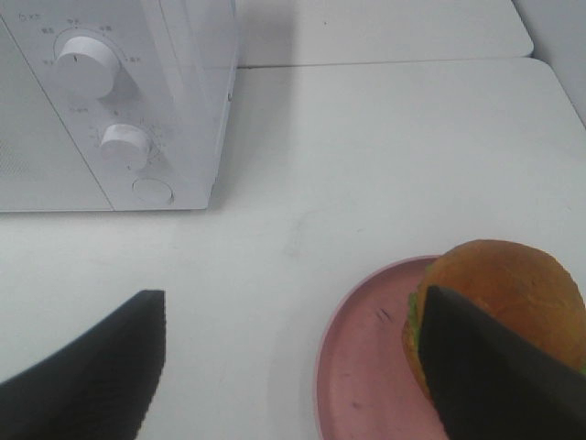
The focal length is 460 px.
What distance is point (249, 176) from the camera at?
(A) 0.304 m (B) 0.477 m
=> (B) 0.477 m
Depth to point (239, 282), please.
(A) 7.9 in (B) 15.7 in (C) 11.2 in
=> (B) 15.7 in
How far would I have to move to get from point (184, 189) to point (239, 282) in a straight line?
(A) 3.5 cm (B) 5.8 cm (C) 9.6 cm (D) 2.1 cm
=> (C) 9.6 cm
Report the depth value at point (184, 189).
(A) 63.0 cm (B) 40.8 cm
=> (B) 40.8 cm
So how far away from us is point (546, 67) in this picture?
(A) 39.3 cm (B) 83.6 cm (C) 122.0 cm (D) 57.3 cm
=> (D) 57.3 cm
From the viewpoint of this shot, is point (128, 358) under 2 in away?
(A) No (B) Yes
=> (A) No
